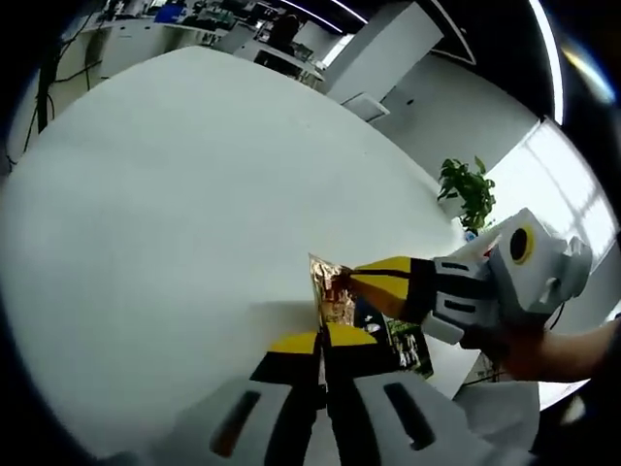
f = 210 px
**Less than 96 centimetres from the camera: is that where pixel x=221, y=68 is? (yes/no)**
Yes

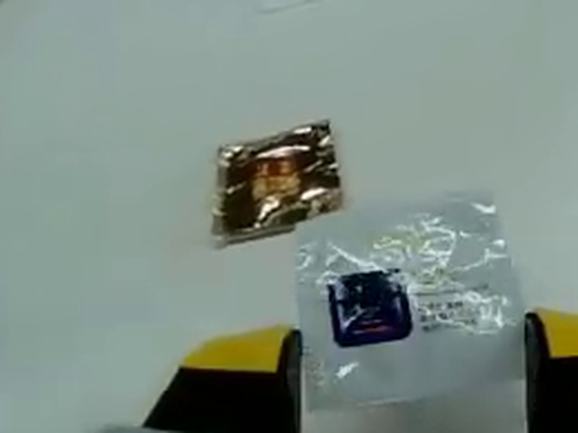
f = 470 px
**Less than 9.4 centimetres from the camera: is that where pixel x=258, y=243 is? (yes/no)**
No

